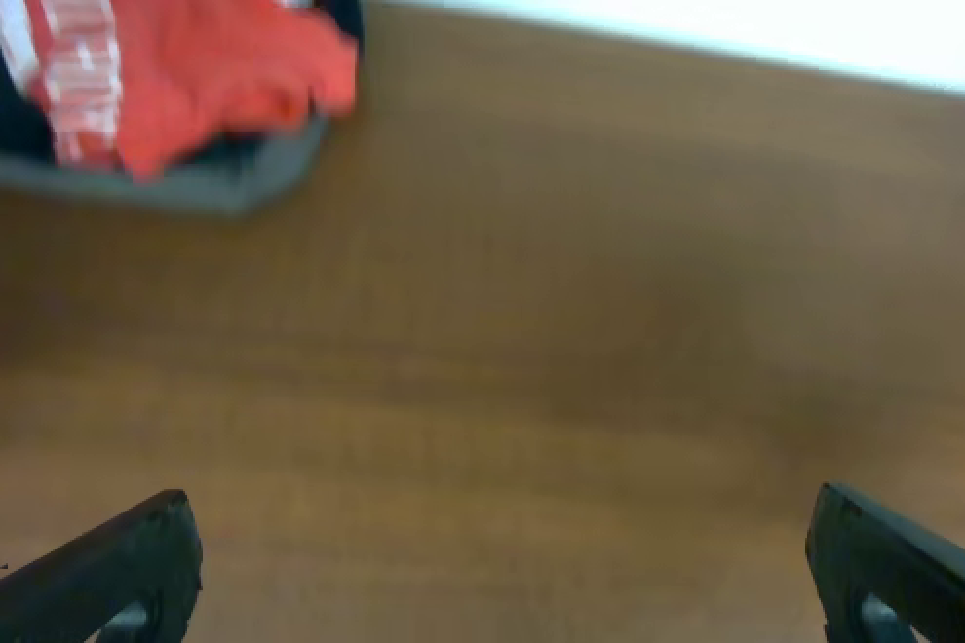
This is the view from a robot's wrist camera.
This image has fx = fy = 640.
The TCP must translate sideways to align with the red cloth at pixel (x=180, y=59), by 22 cm to the left.
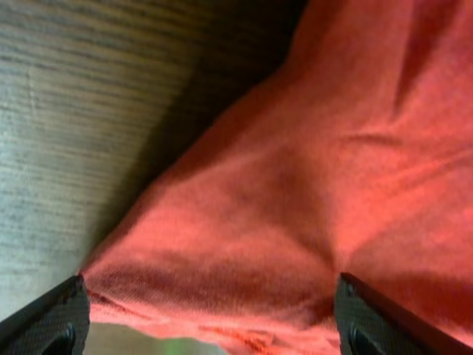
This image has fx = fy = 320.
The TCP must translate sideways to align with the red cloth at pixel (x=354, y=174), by 3 cm to the right.
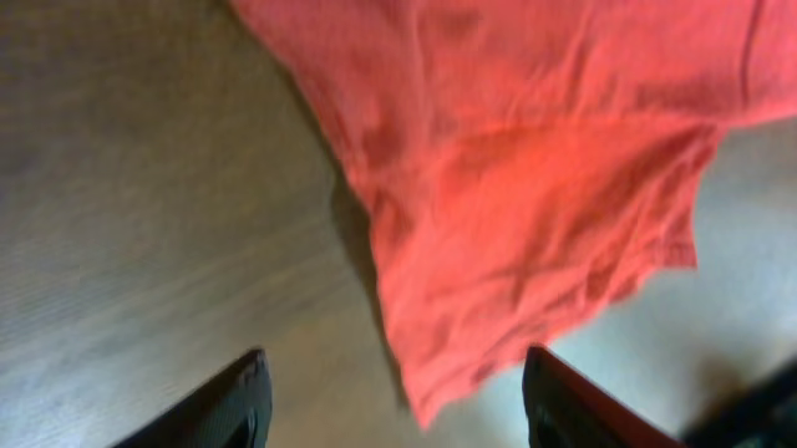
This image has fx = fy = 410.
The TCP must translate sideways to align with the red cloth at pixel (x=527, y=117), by 5 cm to the right.
